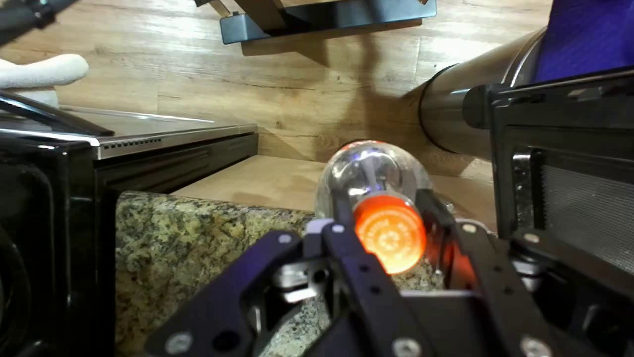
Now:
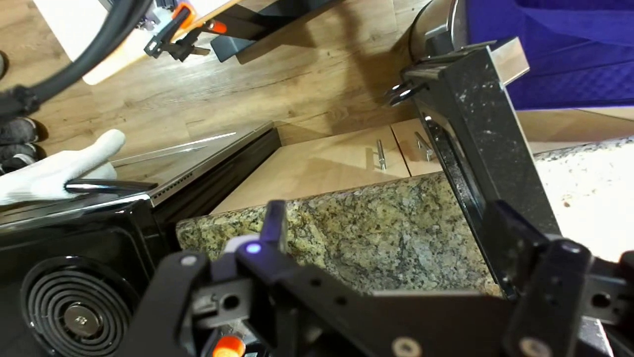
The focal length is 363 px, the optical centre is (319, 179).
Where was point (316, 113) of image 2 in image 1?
[305, 134]
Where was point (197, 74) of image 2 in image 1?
[191, 48]
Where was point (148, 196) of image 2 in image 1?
[98, 143]
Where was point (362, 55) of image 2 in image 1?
[372, 91]
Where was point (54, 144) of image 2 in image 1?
out of view
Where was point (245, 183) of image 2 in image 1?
[214, 176]
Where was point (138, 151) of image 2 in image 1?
[90, 107]
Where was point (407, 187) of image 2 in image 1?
hidden
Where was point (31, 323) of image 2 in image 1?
out of view
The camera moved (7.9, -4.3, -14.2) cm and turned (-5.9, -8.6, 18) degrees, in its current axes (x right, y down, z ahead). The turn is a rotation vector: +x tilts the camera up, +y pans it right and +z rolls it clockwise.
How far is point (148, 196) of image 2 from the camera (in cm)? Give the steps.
Match in image 1: (98, 143)
Lens distortion: small
With the camera's turn undone = (98, 143) rotated by (5.9, 8.6, -18) degrees = (159, 167)
Shift in y = 167 - 196 = -29 px
Pixels from centre = 167 - 179 = -12 px
Depth = (focal length * move down - pixels from centre * move ahead) / shift = (363 * (-4.3) - (-12) * (-14.2)) / (-29) = (-1560.9 - 170.4) / (-29) = -1731.3 / (-29) = 59.7 cm
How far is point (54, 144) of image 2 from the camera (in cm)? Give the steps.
Match in image 1: out of view, so can't triangulate
Depth by eye: about 154.1 cm
